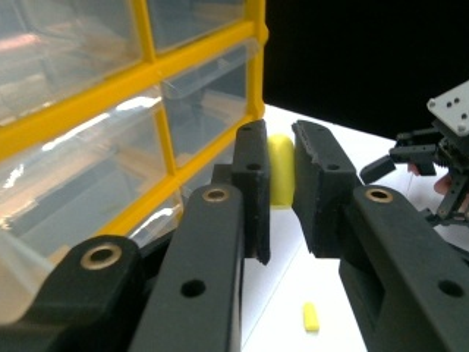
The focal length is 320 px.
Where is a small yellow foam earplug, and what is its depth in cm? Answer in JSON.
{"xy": [282, 172], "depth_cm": 11.0}
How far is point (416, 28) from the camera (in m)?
0.86
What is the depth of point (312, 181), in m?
0.09
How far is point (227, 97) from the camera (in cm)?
30.3
